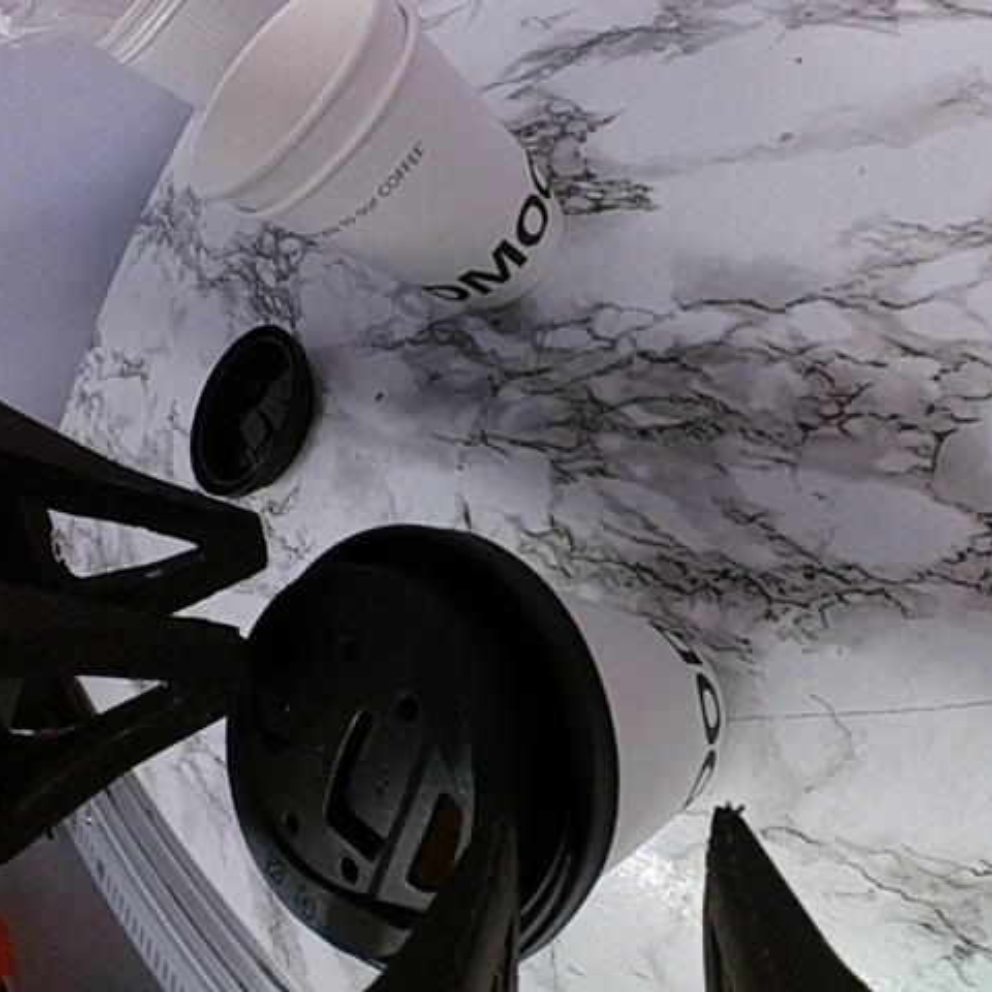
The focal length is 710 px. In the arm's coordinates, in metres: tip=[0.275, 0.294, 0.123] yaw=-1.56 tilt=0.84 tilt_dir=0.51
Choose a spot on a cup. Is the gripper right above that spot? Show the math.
Cup: pixel (342, 133)
Spot straight below the gripper: (794, 756)
Offset right in the image: about -0.079 m
Offset up in the image: about 0.164 m
Image right, in the arm's axes = (cos(yaw), sin(yaw)) = (cos(-1.56), sin(-1.56)) = (0.011, -1.000)
Image up, in the arm's axes = (-sin(yaw), cos(yaw)) = (1.000, 0.011)
Move = offset right * image right + offset up * image up = -0.079 * (0.011, -1.000) + 0.164 * (1.000, 0.011) = (0.163, 0.081) m
New position = tip + move = (0.275, 0.294) + (0.163, 0.081) = (0.438, 0.375) m
Distance to move = sqrt(0.163^2 + 0.081^2) = 0.182 m
Lined up (within 0.02 m)? 0.182 >= 0.02, so no
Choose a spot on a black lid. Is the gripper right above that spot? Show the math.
Black lid: pixel (255, 408)
Spot straight below the gripper: (794, 756)
Offset right in the image: about -0.265 m
Offset up in the image: about 0.158 m
Image right, in the arm's axes = (cos(yaw), sin(yaw)) = (cos(-1.56), sin(-1.56)) = (0.011, -1.000)
Image up, in the arm's axes = (-sin(yaw), cos(yaw)) = (1.000, 0.011)
Move = offset right * image right + offset up * image up = -0.265 * (0.011, -1.000) + 0.158 * (1.000, 0.011) = (0.155, 0.267) m
New position = tip + move = (0.275, 0.294) + (0.155, 0.267) = (0.430, 0.561) m
Distance to move = sqrt(0.155^2 + 0.267^2) = 0.309 m
Lined up (within 0.02 m)? 0.309 >= 0.02, so no
